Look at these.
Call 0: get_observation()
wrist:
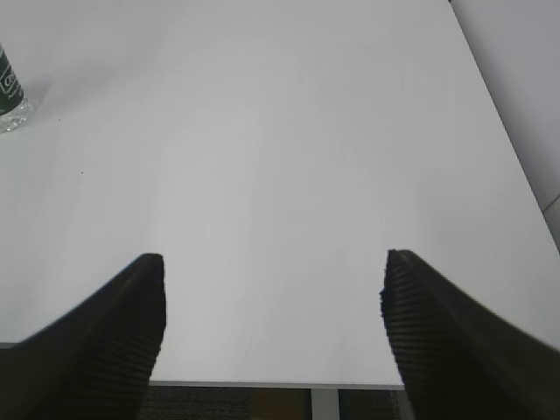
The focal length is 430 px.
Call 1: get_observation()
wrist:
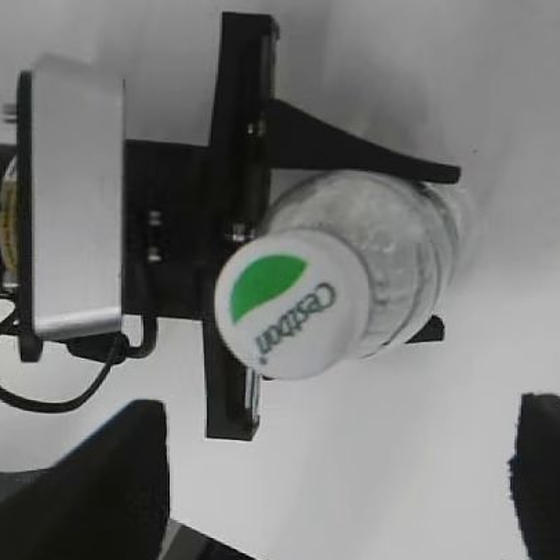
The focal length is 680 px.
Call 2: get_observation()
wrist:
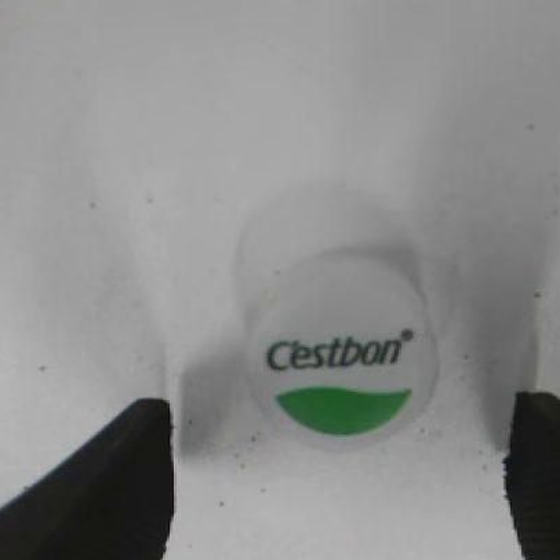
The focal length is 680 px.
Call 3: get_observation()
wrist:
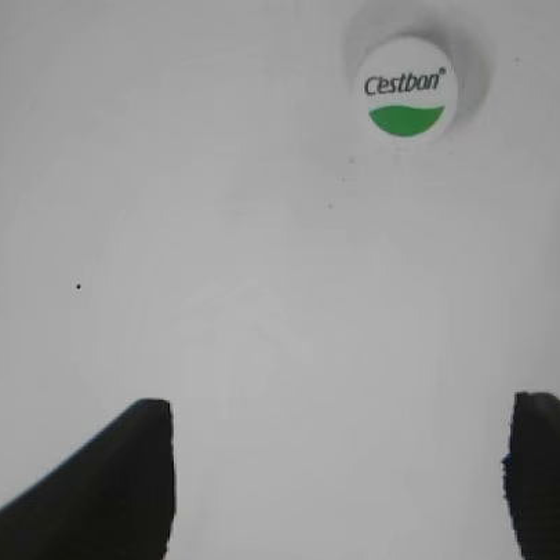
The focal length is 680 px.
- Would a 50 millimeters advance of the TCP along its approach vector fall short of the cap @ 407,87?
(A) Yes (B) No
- A
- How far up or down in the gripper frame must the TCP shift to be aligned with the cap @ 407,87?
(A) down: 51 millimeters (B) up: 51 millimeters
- B
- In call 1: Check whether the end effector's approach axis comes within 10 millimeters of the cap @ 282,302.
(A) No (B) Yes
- A
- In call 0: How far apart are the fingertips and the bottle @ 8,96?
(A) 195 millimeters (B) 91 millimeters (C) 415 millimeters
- C
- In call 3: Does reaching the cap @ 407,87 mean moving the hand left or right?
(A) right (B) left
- A
